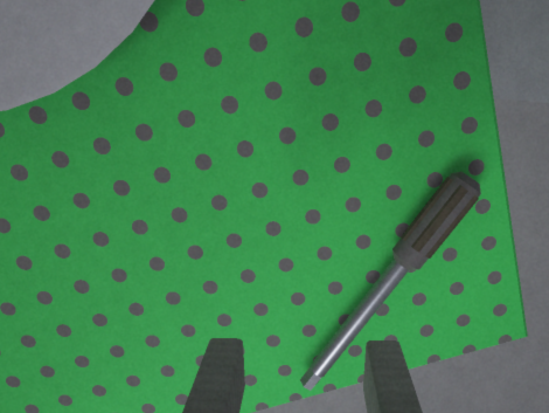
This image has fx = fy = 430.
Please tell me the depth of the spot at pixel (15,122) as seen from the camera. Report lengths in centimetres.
18.7
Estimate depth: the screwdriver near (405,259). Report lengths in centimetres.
18.2
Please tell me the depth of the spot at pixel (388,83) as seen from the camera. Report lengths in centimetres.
17.7
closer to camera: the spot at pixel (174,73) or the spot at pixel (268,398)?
spot at pixel (174,73)
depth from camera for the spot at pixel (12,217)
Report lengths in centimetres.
19.9
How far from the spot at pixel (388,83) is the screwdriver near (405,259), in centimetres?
7.5
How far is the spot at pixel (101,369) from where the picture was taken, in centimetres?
22.1
